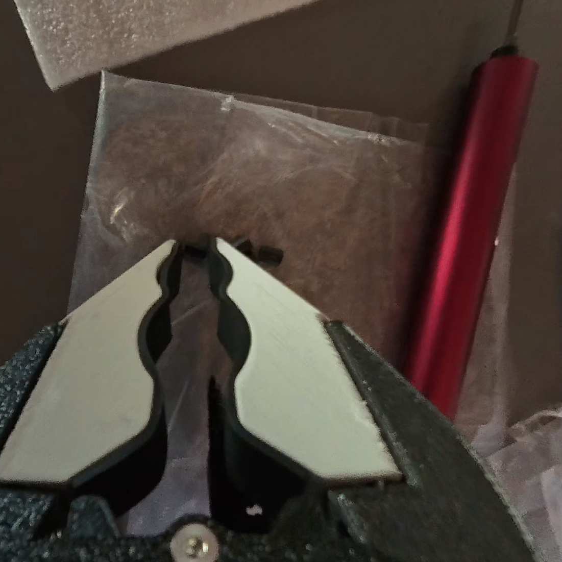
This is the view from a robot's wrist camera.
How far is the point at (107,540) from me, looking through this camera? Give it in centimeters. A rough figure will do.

It's roughly 5 cm from the lens.

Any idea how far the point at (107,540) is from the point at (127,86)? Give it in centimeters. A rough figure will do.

Approximately 15 cm.

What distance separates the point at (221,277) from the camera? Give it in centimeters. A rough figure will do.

12 cm from the camera.

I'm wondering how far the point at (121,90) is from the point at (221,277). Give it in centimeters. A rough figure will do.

approx 9 cm

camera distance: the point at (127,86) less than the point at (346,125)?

yes

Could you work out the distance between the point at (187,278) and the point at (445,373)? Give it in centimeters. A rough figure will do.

Around 10 cm, point to point.

